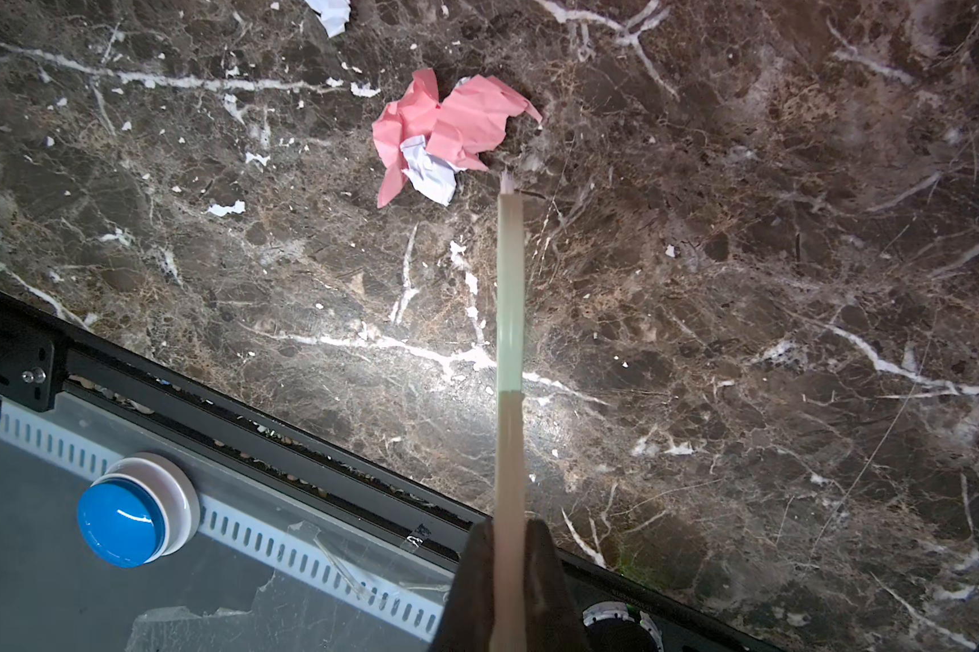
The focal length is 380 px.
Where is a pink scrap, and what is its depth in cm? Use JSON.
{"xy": [461, 126], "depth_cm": 23.6}
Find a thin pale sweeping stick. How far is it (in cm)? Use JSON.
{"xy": [507, 520], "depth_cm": 8.4}
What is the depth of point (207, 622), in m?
0.357
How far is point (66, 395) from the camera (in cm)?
33.4
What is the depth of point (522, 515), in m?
0.085
